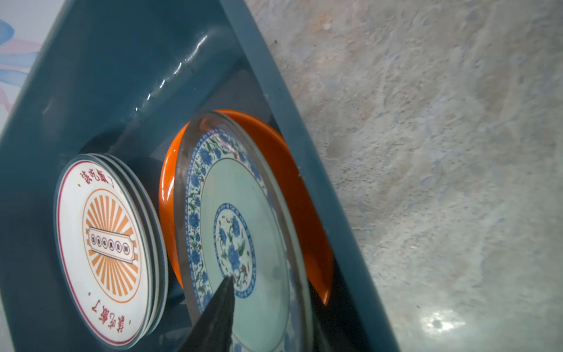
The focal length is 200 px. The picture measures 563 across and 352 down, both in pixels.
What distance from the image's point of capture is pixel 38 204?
0.248 metres

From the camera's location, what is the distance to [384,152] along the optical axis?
0.387 ft

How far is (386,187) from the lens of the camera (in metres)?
0.119

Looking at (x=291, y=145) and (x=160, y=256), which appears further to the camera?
(x=160, y=256)

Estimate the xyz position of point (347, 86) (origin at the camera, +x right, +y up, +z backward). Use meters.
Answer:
(0.049, 0.052, -0.123)

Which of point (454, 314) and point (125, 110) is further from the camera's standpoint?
point (125, 110)

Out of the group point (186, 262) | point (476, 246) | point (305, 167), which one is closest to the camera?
point (305, 167)

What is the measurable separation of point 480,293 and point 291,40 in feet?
0.582

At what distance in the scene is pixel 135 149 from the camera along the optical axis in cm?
20.6

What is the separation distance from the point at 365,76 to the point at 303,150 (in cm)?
8.8

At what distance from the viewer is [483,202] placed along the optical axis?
10.2 centimetres

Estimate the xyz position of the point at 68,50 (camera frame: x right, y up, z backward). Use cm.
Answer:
(-13.6, 8.0, -13.4)

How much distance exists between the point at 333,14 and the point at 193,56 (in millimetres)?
108

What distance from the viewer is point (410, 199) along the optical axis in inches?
4.51

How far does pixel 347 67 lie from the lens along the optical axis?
4.83 inches

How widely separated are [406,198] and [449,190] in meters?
0.020

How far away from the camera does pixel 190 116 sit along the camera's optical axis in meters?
0.173
